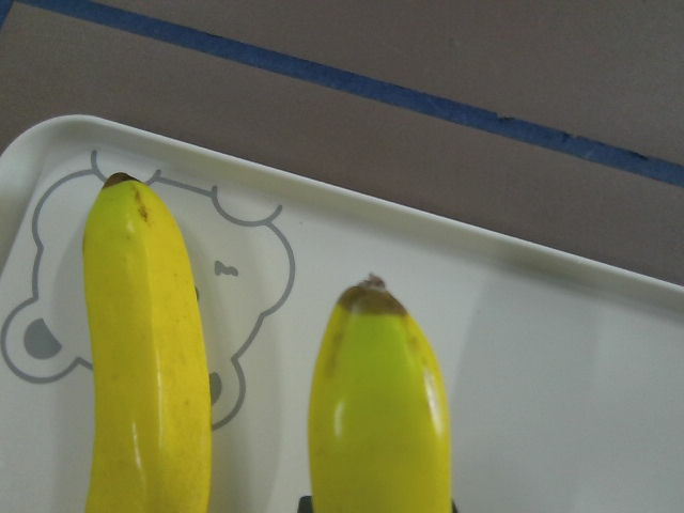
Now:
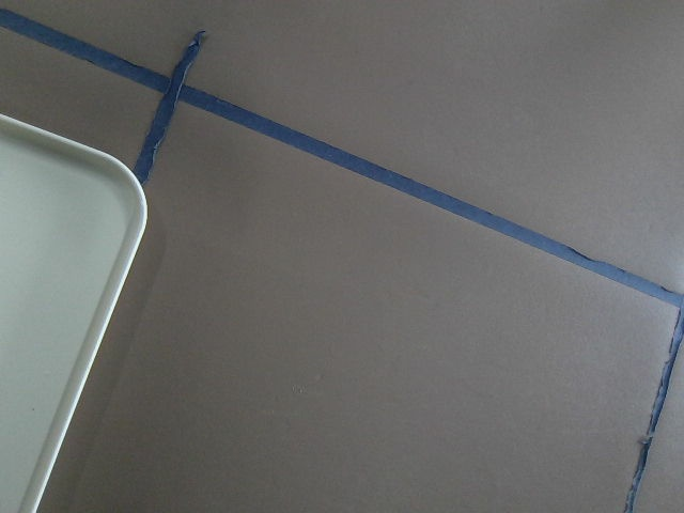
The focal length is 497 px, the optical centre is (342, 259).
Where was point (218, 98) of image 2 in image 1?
out of view
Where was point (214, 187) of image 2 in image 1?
out of view
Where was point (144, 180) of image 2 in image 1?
out of view
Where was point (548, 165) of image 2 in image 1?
out of view
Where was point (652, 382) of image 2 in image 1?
out of view
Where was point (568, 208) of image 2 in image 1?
out of view
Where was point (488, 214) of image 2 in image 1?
out of view
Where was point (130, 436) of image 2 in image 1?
out of view
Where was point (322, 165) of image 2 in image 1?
out of view
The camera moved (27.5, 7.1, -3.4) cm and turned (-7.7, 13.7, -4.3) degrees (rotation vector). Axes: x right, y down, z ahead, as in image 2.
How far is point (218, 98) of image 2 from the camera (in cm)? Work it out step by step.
Same point in image 1: out of view, so can't triangulate
Depth by eye ≈ 30.0 cm
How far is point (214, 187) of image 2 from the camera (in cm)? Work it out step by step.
Same point in image 1: out of view, so can't triangulate
Depth by eye ≈ 29.9 cm
